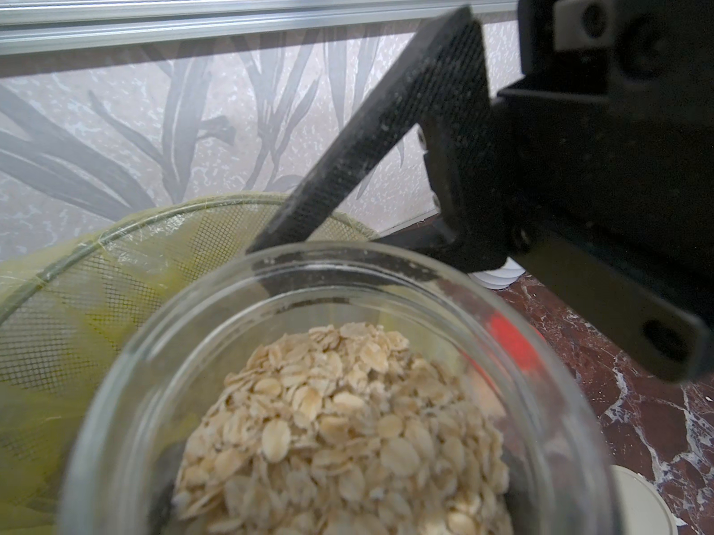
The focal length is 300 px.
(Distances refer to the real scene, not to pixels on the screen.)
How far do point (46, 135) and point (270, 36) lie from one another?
0.27 m

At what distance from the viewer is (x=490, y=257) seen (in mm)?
98

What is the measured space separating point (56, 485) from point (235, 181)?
14.59 inches

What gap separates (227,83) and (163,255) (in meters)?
0.25

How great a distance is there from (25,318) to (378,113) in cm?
24.5

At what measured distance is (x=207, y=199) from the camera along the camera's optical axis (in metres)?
0.25

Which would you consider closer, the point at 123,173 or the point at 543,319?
the point at 123,173

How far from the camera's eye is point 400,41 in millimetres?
480

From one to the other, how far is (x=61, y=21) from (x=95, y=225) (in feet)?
0.70

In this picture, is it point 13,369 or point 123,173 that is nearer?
point 13,369

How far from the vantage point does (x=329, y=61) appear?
1.425ft

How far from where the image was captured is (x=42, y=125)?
0.30m

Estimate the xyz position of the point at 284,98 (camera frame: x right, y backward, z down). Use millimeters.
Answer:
(-104, -428, -227)

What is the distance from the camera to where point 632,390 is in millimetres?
459

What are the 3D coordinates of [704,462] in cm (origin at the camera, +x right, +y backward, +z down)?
(44.3, -39.9, 23.4)

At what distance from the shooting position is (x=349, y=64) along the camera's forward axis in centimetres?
45.5

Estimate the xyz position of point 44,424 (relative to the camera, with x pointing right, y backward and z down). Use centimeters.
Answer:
(-19.3, -18.0, 9.1)

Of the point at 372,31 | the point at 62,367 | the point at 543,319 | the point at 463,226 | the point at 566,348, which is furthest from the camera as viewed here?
the point at 543,319

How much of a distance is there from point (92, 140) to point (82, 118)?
22 mm

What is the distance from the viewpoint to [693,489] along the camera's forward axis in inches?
14.88

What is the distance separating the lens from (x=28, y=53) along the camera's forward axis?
272mm

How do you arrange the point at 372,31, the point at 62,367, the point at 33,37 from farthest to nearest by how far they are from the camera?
the point at 372,31 > the point at 33,37 > the point at 62,367

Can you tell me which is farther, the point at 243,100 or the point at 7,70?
the point at 243,100
